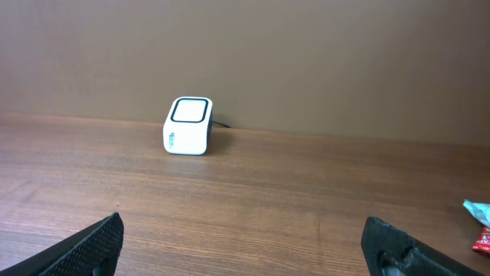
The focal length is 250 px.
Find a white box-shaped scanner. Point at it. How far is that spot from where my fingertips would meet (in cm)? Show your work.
Where the fingertips would meet: at (242, 228), depth: about 9.5 cm
White box-shaped scanner: at (189, 118), depth: about 51.5 cm
Forward = object depth - fingertip depth = 51.5 - 9.5 = 42.0 cm
Right of the fingertips: about -11.0 cm
Down from the fingertips: about -7.4 cm
Total distance = sqrt(forward^2 + right^2 + down^2) = sqrt(42.0^2 + (-11.0)^2 + (-7.4)^2) = 44.0 cm
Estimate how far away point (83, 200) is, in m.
0.382
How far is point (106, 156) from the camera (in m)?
0.500
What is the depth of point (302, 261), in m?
0.295
